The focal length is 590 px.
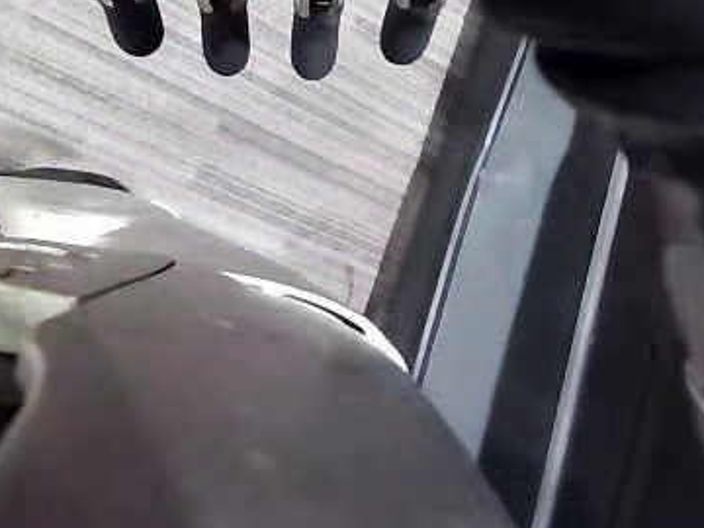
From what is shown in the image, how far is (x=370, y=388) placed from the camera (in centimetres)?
11.9

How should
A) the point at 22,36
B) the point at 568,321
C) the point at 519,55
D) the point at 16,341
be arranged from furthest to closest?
the point at 568,321 > the point at 519,55 > the point at 22,36 > the point at 16,341

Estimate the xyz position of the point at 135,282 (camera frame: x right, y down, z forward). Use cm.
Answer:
(-4.8, 0.4, 13.0)

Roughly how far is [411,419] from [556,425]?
658mm

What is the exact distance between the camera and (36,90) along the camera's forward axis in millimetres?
546

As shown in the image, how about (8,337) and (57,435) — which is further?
(8,337)

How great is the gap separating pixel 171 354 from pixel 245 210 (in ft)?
1.868

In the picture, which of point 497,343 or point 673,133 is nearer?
point 673,133

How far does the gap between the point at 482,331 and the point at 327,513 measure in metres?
0.600

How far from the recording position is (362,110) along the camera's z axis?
719 mm

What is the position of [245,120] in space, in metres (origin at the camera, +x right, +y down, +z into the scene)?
(-0.120, -0.162, 0.650)

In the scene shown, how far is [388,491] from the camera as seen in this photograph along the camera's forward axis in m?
0.092

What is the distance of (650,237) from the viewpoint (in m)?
0.775

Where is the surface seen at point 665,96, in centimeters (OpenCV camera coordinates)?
(3.7, -2.0, 7.3)

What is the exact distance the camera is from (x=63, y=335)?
4.06 inches

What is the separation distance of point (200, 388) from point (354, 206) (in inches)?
25.08

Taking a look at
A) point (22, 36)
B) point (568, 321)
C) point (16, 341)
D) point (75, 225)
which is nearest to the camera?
point (16, 341)

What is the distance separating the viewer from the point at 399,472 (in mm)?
98

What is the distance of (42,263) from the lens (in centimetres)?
14.8

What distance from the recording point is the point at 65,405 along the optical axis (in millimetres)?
87

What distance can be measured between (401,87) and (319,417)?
0.691m

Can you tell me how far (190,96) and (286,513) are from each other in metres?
0.601

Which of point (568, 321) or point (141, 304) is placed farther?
point (568, 321)
